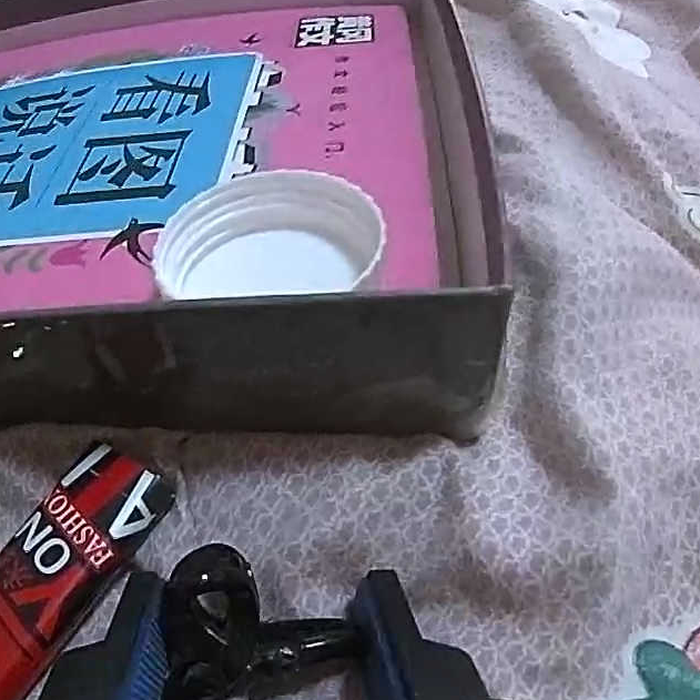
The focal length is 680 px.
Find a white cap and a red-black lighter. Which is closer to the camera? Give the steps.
White cap: pixel (274, 240), depth ≈ 15.3 cm
Red-black lighter: pixel (41, 595), depth ≈ 12.5 cm
Comparison: 12.5 < 15.3
Answer: red-black lighter
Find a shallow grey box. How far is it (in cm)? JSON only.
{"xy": [97, 373], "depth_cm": 13.3}
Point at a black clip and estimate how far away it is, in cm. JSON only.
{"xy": [219, 628], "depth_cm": 11.2}
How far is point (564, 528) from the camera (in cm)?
11.4
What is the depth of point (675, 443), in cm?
11.8
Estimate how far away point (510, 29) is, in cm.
23.6
